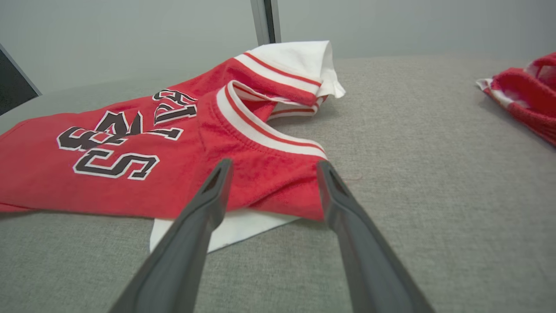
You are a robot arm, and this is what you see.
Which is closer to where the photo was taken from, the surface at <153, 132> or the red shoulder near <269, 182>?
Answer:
red shoulder near <269, 182>
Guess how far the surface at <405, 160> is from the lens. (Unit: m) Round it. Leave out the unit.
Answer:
0.17
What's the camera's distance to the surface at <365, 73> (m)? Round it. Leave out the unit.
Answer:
0.30
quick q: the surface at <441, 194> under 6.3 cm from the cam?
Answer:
No
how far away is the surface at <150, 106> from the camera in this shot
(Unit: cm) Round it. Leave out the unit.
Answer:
24
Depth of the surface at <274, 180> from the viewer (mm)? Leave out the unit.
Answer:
139
